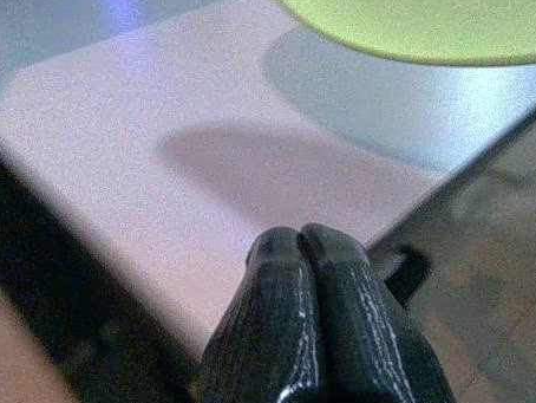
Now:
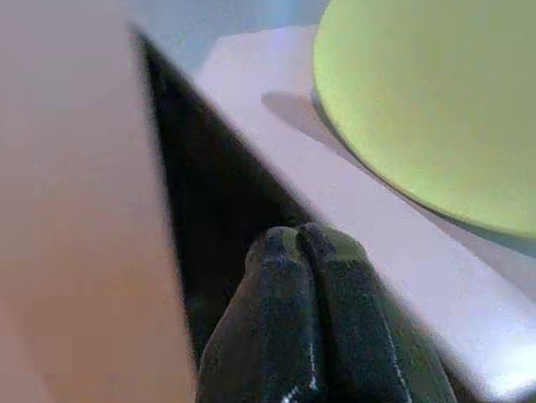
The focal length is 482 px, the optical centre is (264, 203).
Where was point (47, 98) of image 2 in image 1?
out of view
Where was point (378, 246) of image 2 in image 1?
[166, 236]
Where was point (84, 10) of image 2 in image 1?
out of view
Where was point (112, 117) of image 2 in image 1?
out of view
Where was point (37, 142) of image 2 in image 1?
out of view
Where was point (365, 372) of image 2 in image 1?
on the gripper
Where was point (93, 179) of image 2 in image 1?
out of view
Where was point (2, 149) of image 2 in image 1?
out of view
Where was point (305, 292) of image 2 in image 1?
on the gripper
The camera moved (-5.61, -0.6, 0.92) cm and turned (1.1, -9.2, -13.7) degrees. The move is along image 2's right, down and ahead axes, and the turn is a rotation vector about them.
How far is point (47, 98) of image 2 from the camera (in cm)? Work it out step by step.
In image 1: out of view, so can't triangulate
Estimated depth ≈ 19.5 cm
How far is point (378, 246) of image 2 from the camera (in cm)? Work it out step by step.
In image 1: (166, 236)
Lens distortion: small
Corrected for the turn = (166, 236) rotated by (-1.1, 9.2, 13.7) degrees = (238, 230)
Disparity in x = 238 - 378 = -140 px
Pixels from centre = 238 - 264 = -26 px
Depth = (focal length · move right - pixels from centre · move ahead) / disparity = (482 · (-5.61) - (-26) · 0.92) / (-140) = (-2704.02 - (-23.92)) / (-140) = -2680.1 / (-140) = 19.1 cm
